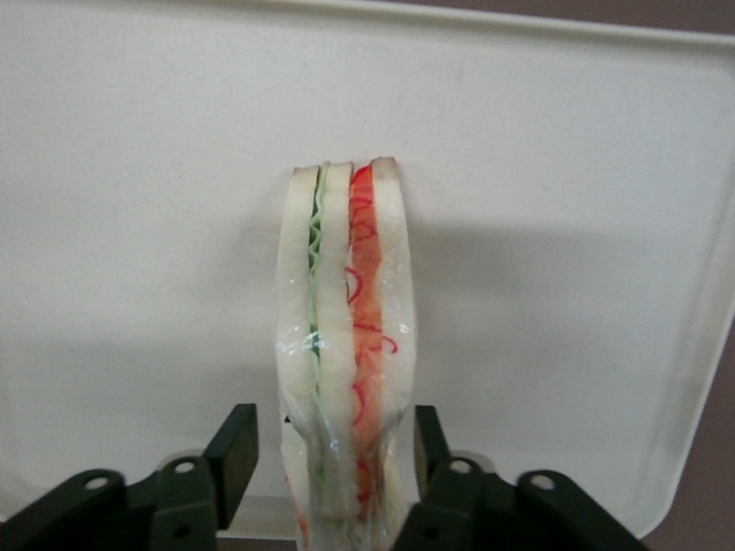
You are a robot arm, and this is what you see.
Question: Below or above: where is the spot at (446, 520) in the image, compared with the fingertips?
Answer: In the image, the spot at (446, 520) is below the fingertips.

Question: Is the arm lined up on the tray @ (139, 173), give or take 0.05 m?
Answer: No.

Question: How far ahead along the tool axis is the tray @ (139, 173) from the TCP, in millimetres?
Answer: In the pointing direction, the distance still to close between the jaws and the tray @ (139, 173) is 51 mm.

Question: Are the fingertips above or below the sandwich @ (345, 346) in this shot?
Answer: The fingertips appear below the sandwich @ (345, 346) in the shot.

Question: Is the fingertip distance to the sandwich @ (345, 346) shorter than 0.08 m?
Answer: Yes.

